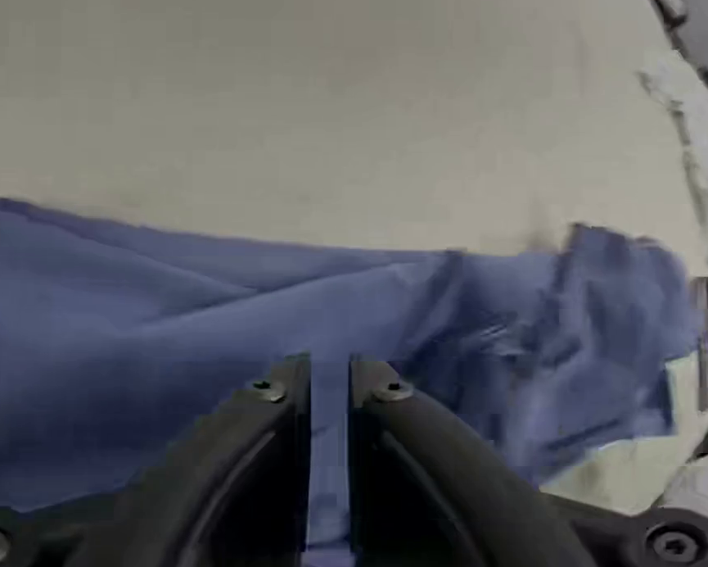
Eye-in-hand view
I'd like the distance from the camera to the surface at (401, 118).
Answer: approximately 226 millimetres
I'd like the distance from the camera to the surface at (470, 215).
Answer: approximately 246 millimetres
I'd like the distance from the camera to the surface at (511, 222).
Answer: approximately 268 millimetres
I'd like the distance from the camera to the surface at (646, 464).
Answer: approximately 358 millimetres
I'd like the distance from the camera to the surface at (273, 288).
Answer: approximately 177 millimetres
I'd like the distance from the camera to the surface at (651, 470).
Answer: approximately 364 millimetres
